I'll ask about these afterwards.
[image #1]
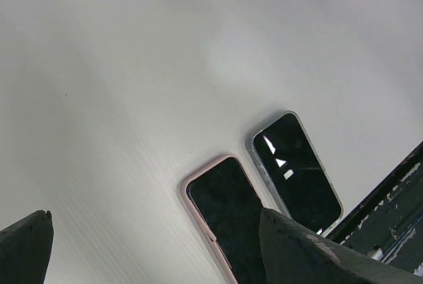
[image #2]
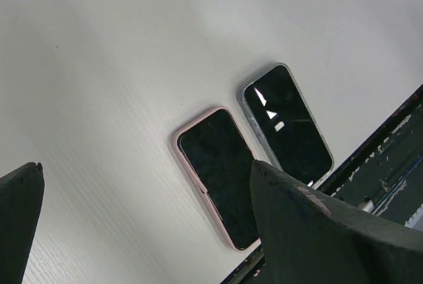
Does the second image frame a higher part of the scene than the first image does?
No.

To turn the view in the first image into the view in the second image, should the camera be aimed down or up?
Down.

